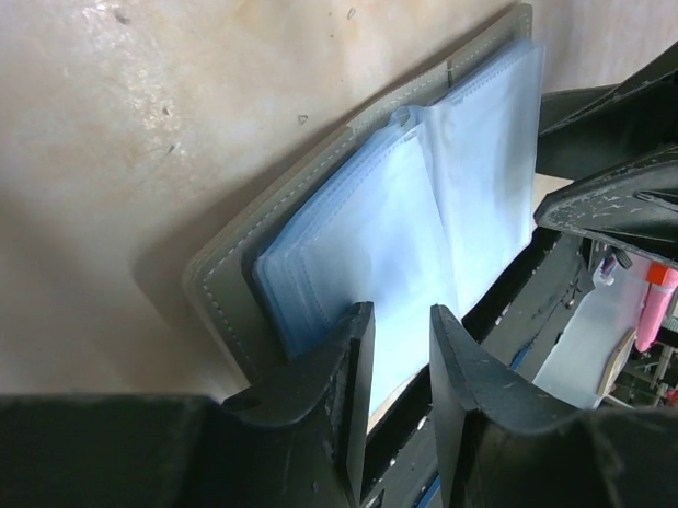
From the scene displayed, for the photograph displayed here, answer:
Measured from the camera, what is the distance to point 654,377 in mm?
5643

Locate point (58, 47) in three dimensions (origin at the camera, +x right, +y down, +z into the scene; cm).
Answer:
(-4.3, -3.2, 7.8)

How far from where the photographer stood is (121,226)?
9.4cm

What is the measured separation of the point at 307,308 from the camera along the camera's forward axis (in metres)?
0.126

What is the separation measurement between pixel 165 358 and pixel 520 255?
23.1 centimetres

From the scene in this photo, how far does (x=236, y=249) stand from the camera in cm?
11.1

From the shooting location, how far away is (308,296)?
4.91 inches

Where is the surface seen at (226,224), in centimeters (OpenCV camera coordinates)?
(-2.5, -0.7, 11.1)

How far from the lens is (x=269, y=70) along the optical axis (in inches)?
4.17

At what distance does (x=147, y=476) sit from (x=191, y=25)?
0.083m

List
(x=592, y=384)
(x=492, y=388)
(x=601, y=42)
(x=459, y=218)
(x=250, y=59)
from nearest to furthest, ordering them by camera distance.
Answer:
(x=492, y=388) → (x=250, y=59) → (x=459, y=218) → (x=601, y=42) → (x=592, y=384)

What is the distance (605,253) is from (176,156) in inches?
15.35

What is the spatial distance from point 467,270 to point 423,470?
0.131 metres

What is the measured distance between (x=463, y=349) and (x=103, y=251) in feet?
0.243

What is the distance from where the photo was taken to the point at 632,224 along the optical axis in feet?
0.571

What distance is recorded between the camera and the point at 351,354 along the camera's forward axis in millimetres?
106

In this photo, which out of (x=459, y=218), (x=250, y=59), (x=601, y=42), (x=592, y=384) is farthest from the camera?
(x=592, y=384)

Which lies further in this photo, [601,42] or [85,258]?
[601,42]

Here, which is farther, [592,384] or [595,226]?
[592,384]

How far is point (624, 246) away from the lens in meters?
0.177

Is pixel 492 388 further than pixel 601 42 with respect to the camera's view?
No

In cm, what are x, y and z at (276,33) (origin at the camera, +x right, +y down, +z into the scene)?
(-1.3, -4.7, 10.4)
